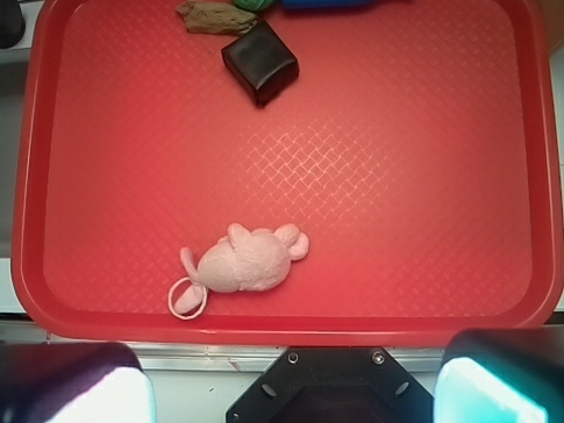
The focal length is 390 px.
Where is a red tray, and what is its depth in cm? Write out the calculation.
Location: (508, 174)
Endpoints: (21, 152), (556, 152)
Span in pixels = 556 − 21 = 535 px
Physical span ≈ 40.5 cm
Distance from the camera = focal length × physical span / span in pixels = 390 × 40.5 / 535 = 29.5 cm
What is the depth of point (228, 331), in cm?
26.9
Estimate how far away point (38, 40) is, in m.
0.29
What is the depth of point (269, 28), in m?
0.28
